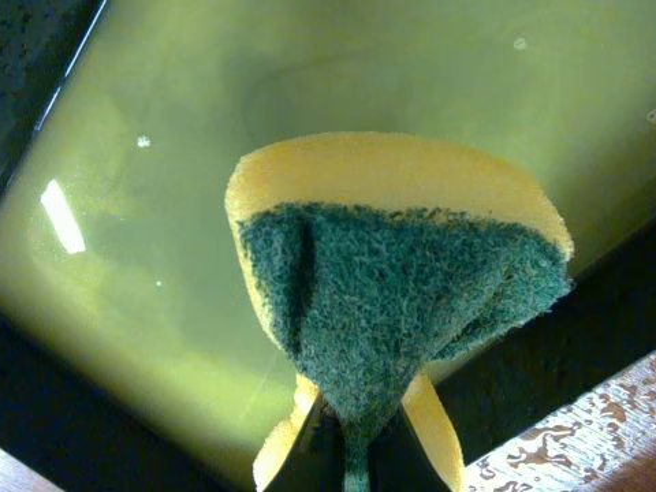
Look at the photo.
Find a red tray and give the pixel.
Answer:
I can't spot any red tray.
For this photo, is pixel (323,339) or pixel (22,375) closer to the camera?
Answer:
Pixel (323,339).
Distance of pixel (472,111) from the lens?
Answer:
13.4 centimeters.
